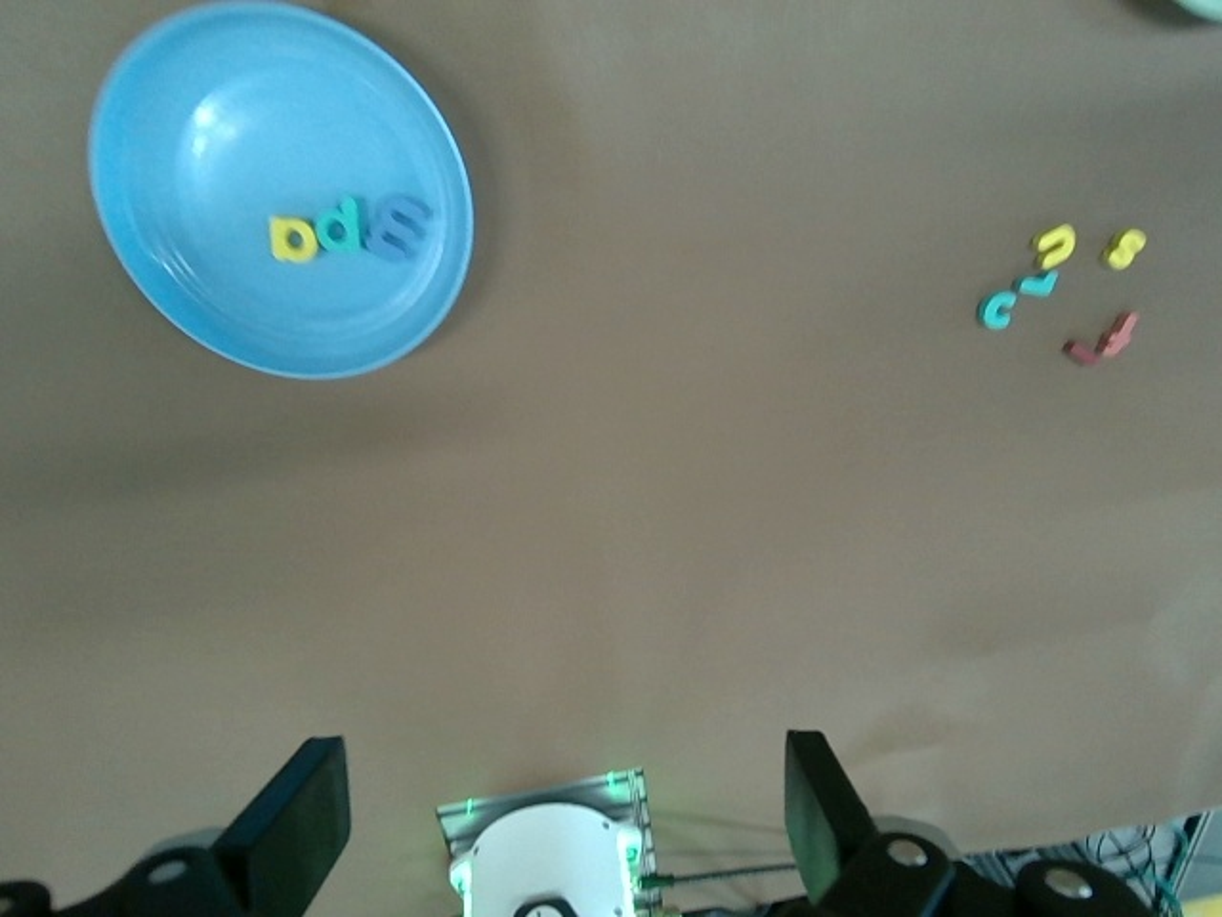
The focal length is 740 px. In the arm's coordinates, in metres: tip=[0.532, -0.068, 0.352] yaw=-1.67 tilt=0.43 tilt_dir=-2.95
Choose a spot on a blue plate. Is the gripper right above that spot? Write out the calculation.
Blue plate: at (212, 153)
Going straight down, the gripper lands at: (525, 301)
Gap right in the picture ~ -0.166 m
Gap up in the picture ~ 0.094 m
Picture right, in the arm's axes = (cos(yaw), sin(yaw)) = (cos(-1.67), sin(-1.67)) = (-0.099, -0.995)
Picture up, in the arm's axes = (-sin(yaw), cos(yaw)) = (0.995, -0.099)
Move = gap right * picture right + gap up * picture up = -0.166 * (-0.099, -0.995) + 0.094 * (0.995, -0.099) = (0.110, 0.156) m
New position = tip + move = (0.532, -0.068) + (0.110, 0.156) = (0.642, 0.088) m
Length of the move = sqrt(0.110**2 + 0.156**2) = 0.191 m
Lined up (within 0.02 m)? 0.191 >= 0.02, so no
